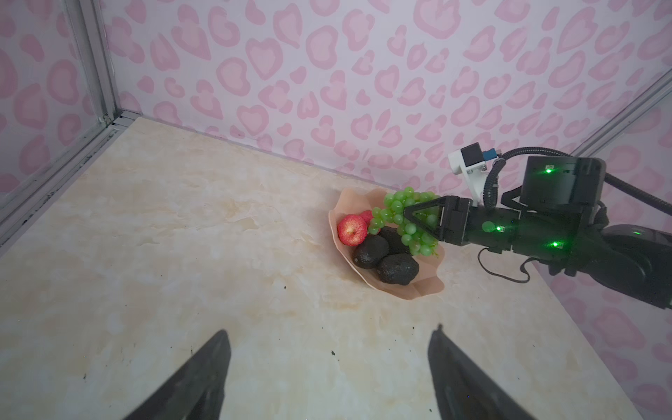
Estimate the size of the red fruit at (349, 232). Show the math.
Real size ~ 5.7 cm
Edges: (340, 241), (363, 220)
Apparent size = sqrt((363 - 340)**2 + (241 - 220)**2) = 31 px
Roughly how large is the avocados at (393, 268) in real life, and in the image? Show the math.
Real size ~ 7.9 cm
Edges: (376, 266), (418, 271)
Apparent size = sqrt((418 - 376)**2 + (271 - 266)**2) = 42 px
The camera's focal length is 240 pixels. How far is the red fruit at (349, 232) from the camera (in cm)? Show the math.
Depth = focal length * real size / apparent size = 240 * 5.7 / 31 = 44.1 cm
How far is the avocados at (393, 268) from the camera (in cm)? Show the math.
Depth = focal length * real size / apparent size = 240 * 7.9 / 42 = 45.1 cm
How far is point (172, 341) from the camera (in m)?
0.28
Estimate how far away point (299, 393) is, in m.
0.30
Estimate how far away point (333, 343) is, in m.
0.35
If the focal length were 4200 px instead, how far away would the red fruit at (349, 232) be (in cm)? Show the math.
Depth = focal length * real size / apparent size = 4200 * 5.7 / 31 = 772.3 cm
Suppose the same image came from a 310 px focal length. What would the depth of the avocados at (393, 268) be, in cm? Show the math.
Depth = focal length * real size / apparent size = 310 * 7.9 / 42 = 58.3 cm
